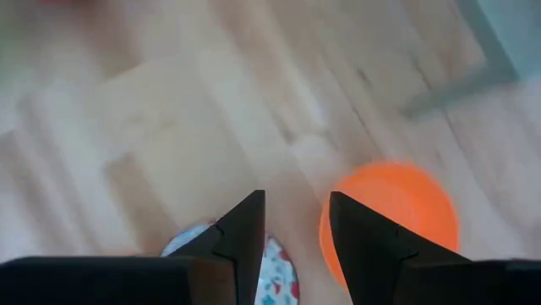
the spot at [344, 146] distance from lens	27.2 cm
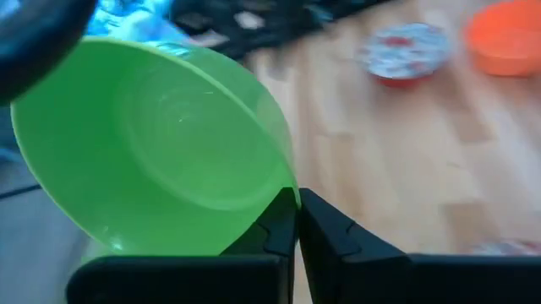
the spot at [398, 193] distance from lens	36.1 cm
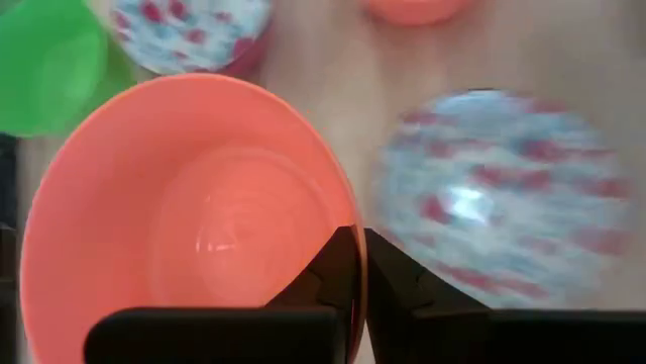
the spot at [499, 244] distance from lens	21.9 cm
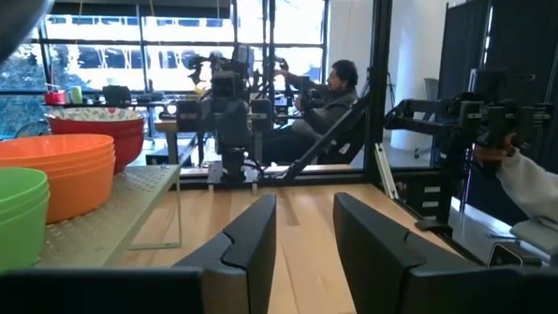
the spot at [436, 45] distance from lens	332.1 cm
